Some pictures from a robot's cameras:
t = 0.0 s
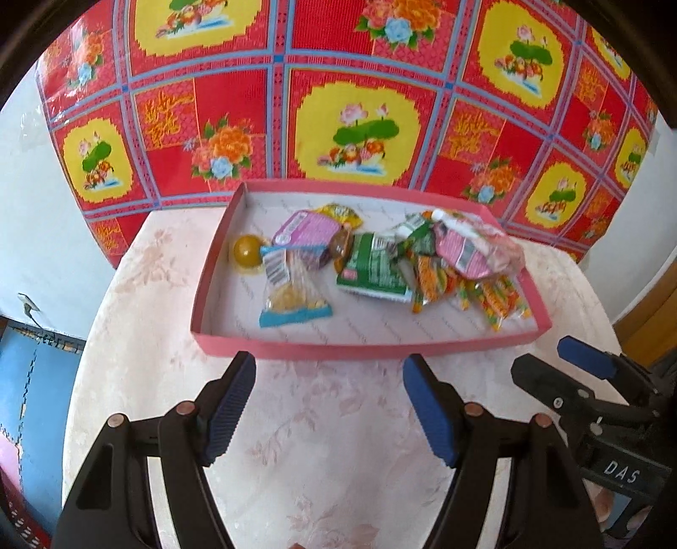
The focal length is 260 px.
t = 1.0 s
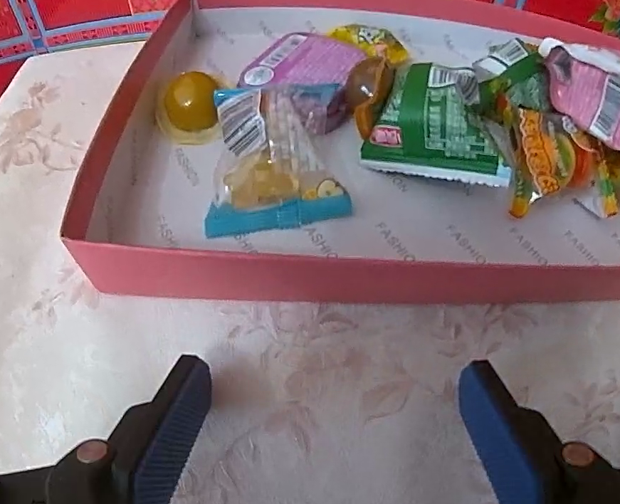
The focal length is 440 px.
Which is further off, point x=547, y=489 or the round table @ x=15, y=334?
the round table @ x=15, y=334
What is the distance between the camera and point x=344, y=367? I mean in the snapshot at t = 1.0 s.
around 0.126 m
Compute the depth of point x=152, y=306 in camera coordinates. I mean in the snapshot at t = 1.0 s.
around 0.134 m
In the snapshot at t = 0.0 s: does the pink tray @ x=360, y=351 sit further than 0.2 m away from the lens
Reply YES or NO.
NO
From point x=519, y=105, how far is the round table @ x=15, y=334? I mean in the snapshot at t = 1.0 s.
around 0.218 m
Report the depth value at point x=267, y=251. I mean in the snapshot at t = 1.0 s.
around 0.146 m
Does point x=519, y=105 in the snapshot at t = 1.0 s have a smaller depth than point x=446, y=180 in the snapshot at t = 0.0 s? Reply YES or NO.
YES
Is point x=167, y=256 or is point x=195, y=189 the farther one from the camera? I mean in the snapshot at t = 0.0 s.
point x=195, y=189
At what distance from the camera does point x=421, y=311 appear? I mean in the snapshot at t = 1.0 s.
around 0.136 m
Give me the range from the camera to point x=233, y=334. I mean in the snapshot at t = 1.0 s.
around 0.131 m
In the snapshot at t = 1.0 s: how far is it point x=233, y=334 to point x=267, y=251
around 0.031 m
